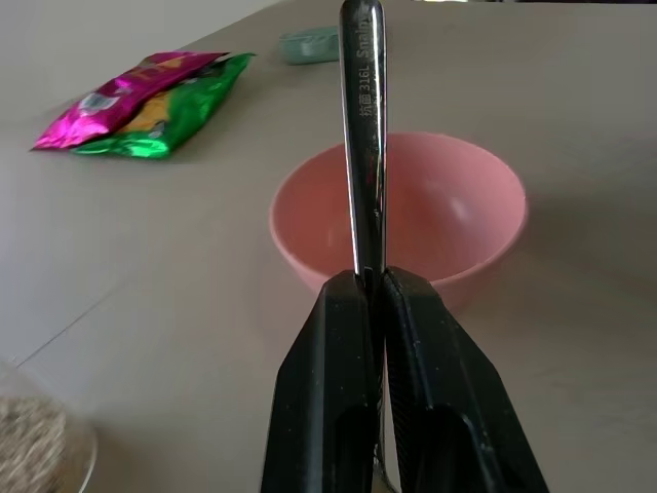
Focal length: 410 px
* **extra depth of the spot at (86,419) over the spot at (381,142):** 12cm
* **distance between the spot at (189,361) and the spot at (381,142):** 18cm
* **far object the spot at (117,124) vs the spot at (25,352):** the spot at (117,124)
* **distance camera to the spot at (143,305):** 26cm
